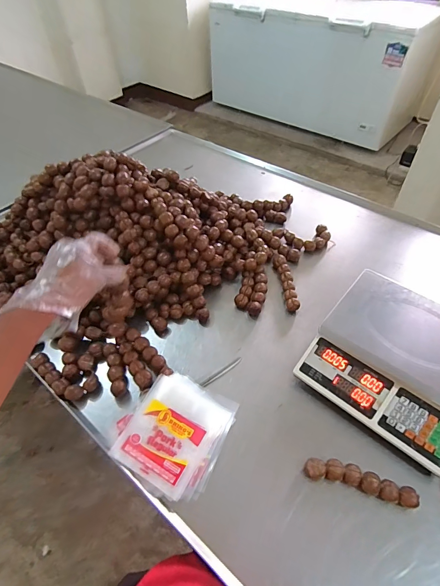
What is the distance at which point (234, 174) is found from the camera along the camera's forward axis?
53.99 inches

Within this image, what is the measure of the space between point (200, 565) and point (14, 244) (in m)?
0.89

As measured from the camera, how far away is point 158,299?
0.89 m

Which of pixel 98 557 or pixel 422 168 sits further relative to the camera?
pixel 422 168

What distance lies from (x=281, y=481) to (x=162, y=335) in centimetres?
41.8

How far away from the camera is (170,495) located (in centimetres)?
60.7

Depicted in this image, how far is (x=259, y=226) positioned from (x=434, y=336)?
550 millimetres

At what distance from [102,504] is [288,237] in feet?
4.07

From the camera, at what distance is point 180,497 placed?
60.6cm

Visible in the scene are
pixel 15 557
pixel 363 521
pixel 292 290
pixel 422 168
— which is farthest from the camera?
pixel 422 168

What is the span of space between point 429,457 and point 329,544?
237 mm

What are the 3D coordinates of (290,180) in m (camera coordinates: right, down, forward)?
(0.280, -0.450, 1.340)

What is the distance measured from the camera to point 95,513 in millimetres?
1299

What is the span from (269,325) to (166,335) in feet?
0.87

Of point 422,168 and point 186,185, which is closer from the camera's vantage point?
point 186,185

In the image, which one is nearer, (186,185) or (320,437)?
(320,437)

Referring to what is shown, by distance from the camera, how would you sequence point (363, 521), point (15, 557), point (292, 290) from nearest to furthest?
point (363, 521) → point (292, 290) → point (15, 557)

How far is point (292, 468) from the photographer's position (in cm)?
64.4

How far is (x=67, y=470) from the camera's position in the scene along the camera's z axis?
4.528 feet

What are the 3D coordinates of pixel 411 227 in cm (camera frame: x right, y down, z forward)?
(62.1, -21.3, 108.7)

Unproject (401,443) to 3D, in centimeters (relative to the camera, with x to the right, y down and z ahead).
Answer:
(34.0, 28.2, 62.9)

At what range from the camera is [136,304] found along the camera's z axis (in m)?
0.87

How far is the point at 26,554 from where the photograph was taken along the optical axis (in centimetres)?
121.7
